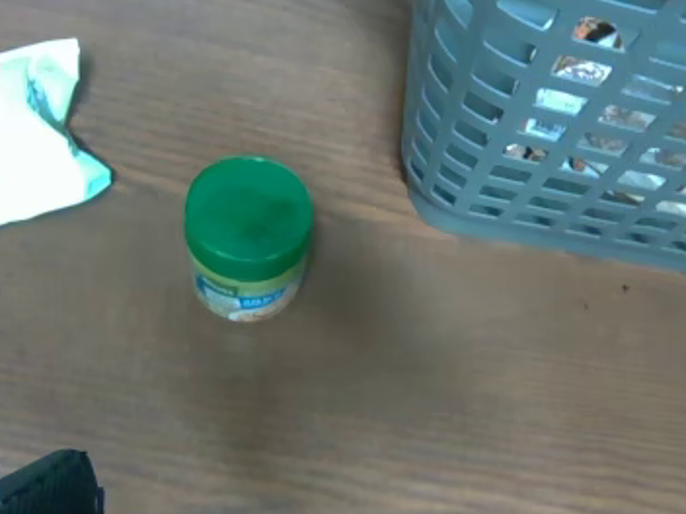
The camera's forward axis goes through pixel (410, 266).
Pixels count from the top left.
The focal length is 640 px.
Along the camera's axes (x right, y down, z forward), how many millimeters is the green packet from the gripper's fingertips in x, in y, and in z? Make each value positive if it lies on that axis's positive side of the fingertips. (-215, -87, 269)
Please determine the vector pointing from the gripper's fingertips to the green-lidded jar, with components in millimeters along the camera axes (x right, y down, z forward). (-84, -66, 236)
